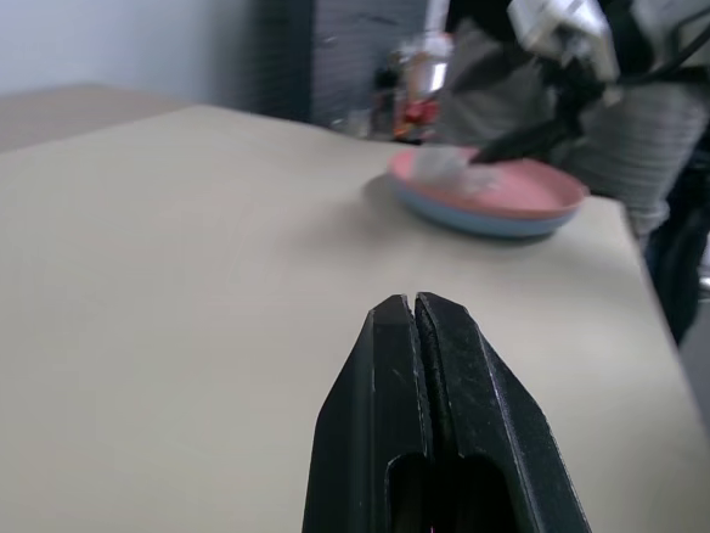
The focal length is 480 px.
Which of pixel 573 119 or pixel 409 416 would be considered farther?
pixel 573 119

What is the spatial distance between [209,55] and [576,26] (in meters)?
0.848

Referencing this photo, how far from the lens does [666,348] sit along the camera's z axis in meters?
0.295

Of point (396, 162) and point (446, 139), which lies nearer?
point (396, 162)

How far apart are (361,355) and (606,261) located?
38.4 centimetres

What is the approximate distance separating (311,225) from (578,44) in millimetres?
229

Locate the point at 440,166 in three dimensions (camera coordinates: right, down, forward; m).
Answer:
(0.077, -0.090, 0.430)

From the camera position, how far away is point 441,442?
61 millimetres

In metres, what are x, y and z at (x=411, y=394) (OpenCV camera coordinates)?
(0.008, 0.017, 0.065)

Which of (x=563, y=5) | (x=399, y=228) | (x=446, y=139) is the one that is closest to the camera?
(x=563, y=5)

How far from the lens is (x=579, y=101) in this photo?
1.122 feet

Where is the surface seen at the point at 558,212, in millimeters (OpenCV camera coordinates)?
(172, -46, 399)

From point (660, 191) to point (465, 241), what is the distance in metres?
0.633

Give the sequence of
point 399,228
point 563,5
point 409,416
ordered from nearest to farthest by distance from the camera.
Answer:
point 409,416 → point 563,5 → point 399,228

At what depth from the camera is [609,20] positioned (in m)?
0.340

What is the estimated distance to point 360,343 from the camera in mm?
77

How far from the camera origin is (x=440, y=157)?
0.436 metres

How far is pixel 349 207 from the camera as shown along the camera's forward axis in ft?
1.409

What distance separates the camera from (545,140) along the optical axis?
36.2 cm

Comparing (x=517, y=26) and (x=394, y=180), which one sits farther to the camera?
(x=394, y=180)

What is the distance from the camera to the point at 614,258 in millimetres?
403

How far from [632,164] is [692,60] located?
1.691 ft

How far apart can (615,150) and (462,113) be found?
0.267 metres
